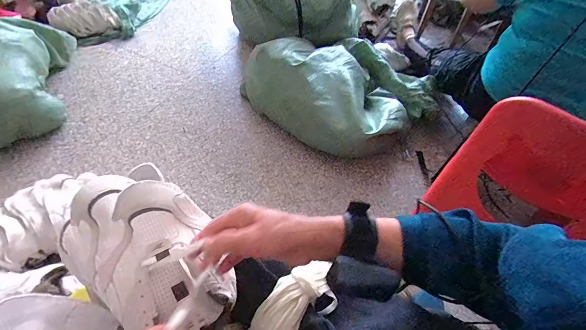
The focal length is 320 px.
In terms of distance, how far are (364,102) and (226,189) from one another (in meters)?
0.598

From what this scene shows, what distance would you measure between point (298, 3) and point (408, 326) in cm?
123.1

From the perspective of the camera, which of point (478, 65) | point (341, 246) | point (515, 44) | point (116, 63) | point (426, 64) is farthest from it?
point (116, 63)

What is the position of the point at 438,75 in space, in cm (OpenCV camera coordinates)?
(56.8, -34.9, 127.2)

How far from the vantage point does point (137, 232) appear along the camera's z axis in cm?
38.5

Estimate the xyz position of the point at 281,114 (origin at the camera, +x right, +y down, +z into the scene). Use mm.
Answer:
(-44, -193, 1245)

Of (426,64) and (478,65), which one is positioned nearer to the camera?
(478,65)

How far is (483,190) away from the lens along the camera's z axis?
105.6cm

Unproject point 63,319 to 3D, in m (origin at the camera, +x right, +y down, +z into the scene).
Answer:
(-0.308, 0.207, 0.436)

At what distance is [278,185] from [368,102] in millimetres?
464

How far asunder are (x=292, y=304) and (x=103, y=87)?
4.528 ft

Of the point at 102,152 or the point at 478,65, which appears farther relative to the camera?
the point at 102,152

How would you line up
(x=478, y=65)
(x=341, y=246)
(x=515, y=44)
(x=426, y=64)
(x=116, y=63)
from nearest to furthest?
(x=341, y=246) → (x=515, y=44) → (x=478, y=65) → (x=426, y=64) → (x=116, y=63)

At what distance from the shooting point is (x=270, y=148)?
123.3cm

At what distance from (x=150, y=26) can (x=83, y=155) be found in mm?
881

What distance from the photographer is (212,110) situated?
53.08 inches

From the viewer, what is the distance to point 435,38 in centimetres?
184.9

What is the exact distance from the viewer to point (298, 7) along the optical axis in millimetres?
1279

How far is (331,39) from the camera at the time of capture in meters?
1.334

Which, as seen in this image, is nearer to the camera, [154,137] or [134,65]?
[154,137]

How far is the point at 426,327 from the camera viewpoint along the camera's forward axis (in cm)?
33.8

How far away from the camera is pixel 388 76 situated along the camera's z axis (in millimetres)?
1245

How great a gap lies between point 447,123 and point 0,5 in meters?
2.134
